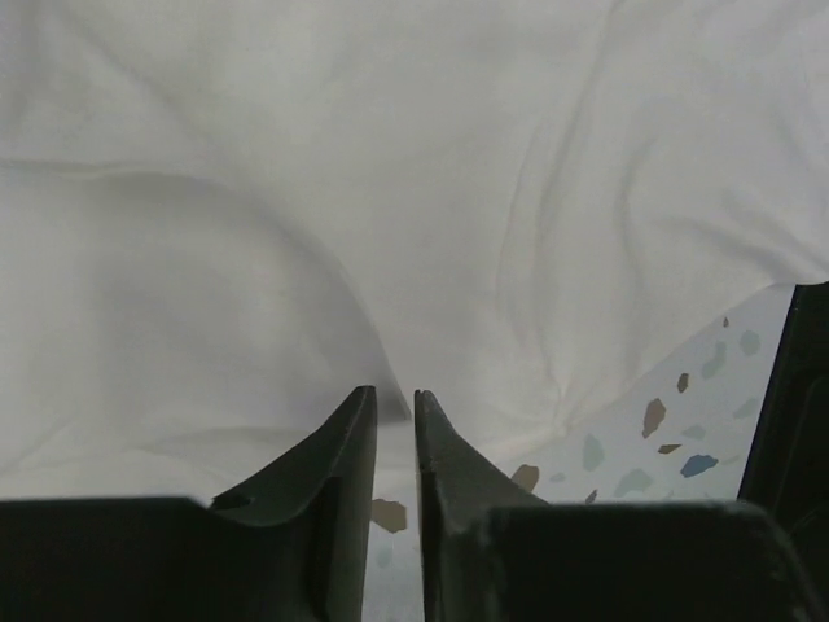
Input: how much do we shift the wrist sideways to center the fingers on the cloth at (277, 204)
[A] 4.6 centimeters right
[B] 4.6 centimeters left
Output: B
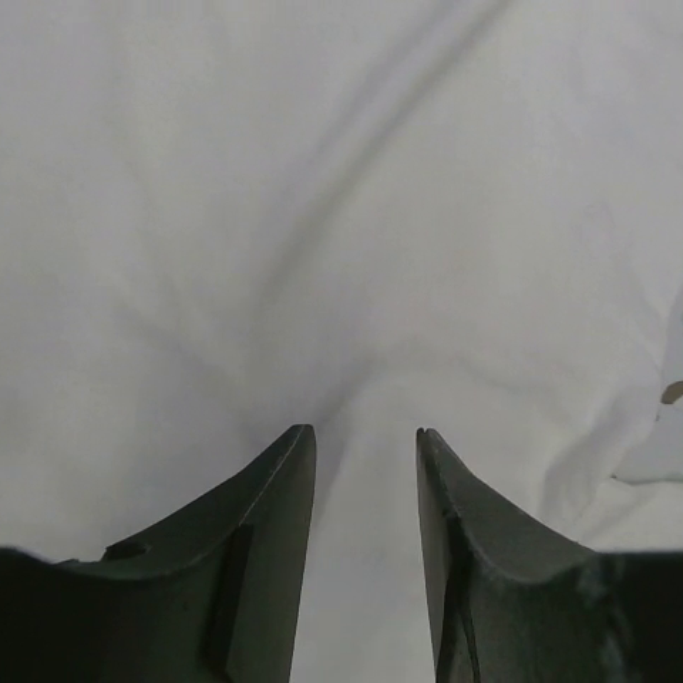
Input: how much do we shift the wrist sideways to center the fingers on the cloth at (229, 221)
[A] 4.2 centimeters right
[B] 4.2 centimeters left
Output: B
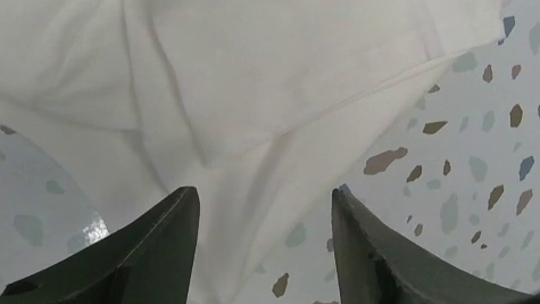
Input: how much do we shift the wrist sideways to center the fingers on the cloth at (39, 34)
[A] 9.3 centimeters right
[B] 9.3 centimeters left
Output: B
